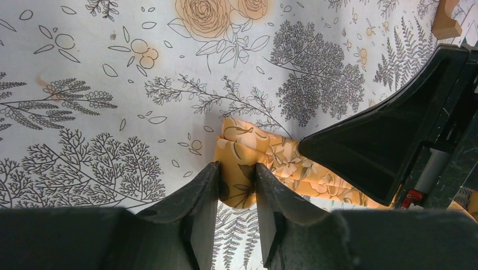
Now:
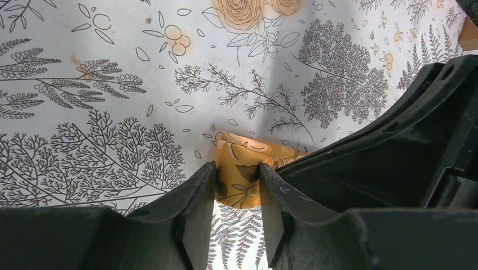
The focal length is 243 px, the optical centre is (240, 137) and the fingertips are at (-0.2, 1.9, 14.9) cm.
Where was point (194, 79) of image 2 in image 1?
[165, 90]
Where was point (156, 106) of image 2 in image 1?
[128, 120]
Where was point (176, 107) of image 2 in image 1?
[149, 119]
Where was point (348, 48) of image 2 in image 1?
[321, 46]
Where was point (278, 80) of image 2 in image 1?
[251, 83]
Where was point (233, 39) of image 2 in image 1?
[202, 48]
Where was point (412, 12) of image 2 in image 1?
[383, 6]
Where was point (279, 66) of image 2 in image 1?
[251, 70]
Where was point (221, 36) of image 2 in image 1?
[189, 45]
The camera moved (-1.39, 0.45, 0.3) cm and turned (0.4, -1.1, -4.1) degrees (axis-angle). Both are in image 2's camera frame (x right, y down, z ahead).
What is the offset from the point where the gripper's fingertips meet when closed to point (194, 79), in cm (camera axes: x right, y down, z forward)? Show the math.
In image 1: (165, 90)
Lens distortion: small
Without the rotation = (165, 90) rotated by (-0.4, 1.1, 4.1) degrees = (174, 87)
Shift in x = 174 − 194 = -20 px
Pixels from centre = 174 − 240 = -66 px
Depth = (focal length × move right − pixels from centre × move ahead) / shift = (243 × (-1.39) − (-66) × 0.3) / (-20) = (-337.77 − (-19.8)) / (-20) = -317.97 / (-20) = 15.9 cm
Right of the camera = (x − centre x) × depth / focal length = (194 − 240) × 15.9 / 243 = -3.0 cm
Down from the camera = (y − centre y) × depth / focal length = (79 − 137) × 15.9 / 243 = -3.8 cm
Offset = (right, down, depth) − fingertips = (-3.0, -3.8, 15.9) − (-0.2, 1.9, 14.9) = (-2.8, -5.7, 1.0) cm
Between the fingers? no
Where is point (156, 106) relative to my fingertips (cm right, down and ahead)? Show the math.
In image 1: (128, 120)
Lens distortion: small
Without the rotation = (128, 120) rotated by (-0.4, 1.1, 4.1) degrees = (135, 114)
Shift in x = 135 − 156 = -21 px
Pixels from centre = 135 − 240 = -105 px
Depth = (focal length × move right − pixels from centre × move ahead) / shift = (243 × (-1.39) − (-105) × 0.3) / (-21) = (-337.77 − (-31.5)) / (-21) = -306.27 / (-21) = 14.6 cm
Right of the camera = (x − centre x) × depth / focal length = (156 − 240) × 14.6 / 243 = -5.0 cm
Down from the camera = (y − centre y) × depth / focal length = (106 − 137) × 14.6 / 243 = -1.9 cm
Offset = (right, down, depth) − fingertips = (-5.0, -1.9, 14.6) − (-0.2, 1.9, 14.9) = (-4.8, -3.8, -0.3) cm
Between the fingers? no
